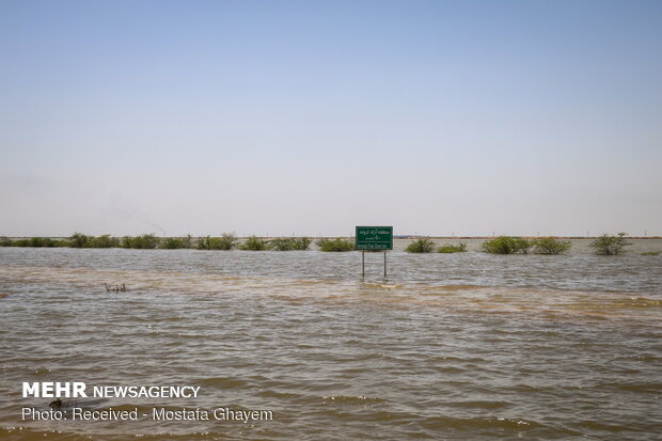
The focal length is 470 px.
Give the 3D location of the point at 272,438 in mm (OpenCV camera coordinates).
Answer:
(-682, 2553, 5473)

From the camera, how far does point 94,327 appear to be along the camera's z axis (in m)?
12.3

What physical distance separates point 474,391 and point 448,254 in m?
57.3

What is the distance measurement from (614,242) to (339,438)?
64546 mm

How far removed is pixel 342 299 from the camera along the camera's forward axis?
18562mm

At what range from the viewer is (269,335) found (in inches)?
446

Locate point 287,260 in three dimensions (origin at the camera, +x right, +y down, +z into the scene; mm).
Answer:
(-4631, 4231, 50000)

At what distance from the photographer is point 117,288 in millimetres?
20953

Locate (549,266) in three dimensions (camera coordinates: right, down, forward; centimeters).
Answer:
(1798, 378, 3844)

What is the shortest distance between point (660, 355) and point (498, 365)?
12.5 feet

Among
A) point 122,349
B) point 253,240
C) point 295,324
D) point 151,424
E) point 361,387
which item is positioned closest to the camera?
point 151,424

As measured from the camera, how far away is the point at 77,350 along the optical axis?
9.70 meters

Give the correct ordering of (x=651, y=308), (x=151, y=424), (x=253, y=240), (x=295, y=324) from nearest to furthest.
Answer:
1. (x=151, y=424)
2. (x=295, y=324)
3. (x=651, y=308)
4. (x=253, y=240)

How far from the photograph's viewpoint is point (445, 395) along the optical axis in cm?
694

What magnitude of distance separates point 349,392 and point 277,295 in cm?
1322

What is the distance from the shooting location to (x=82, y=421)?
6.00m

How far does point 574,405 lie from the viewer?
21.4 ft

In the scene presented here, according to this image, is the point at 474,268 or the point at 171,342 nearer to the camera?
the point at 171,342

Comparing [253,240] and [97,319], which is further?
[253,240]

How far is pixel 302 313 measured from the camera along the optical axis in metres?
14.9

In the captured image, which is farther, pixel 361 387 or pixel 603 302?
pixel 603 302

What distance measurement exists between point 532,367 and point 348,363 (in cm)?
335

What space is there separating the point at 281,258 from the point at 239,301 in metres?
34.3
